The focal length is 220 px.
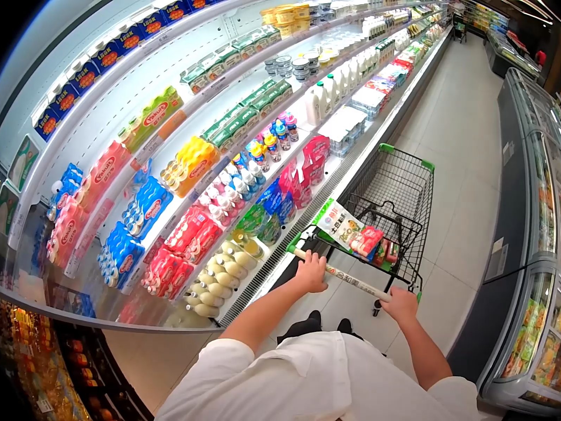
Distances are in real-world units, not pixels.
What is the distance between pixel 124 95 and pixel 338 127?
1358 mm

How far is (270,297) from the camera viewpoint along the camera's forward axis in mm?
495

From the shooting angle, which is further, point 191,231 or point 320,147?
point 320,147

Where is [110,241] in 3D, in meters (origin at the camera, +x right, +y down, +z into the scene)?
(-0.715, 0.116, 0.691)

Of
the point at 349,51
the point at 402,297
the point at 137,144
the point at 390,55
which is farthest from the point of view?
the point at 390,55

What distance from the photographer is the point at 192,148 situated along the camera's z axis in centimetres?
78.4

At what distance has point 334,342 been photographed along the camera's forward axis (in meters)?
0.402

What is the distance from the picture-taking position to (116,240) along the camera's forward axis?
2.213 feet

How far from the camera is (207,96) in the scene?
615 mm

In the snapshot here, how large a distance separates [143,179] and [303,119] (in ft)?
3.214

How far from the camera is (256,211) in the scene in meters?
1.313

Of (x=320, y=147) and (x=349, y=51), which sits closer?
(x=349, y=51)

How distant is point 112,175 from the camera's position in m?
0.494

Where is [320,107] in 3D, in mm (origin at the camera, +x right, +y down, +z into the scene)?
(231, -632, 1203)

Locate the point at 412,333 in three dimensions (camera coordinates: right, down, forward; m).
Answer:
(0.371, 0.351, 0.462)

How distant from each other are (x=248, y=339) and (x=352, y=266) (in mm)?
1537

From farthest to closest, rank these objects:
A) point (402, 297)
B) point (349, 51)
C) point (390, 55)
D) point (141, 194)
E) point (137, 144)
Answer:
point (390, 55), point (349, 51), point (141, 194), point (402, 297), point (137, 144)

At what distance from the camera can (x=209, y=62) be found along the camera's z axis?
1.876ft

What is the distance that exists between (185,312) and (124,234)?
1.884 ft

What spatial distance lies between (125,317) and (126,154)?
85.5 cm

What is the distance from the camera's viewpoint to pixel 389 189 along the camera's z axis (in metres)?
1.383

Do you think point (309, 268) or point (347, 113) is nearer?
point (309, 268)

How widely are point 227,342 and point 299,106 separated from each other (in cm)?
122.0
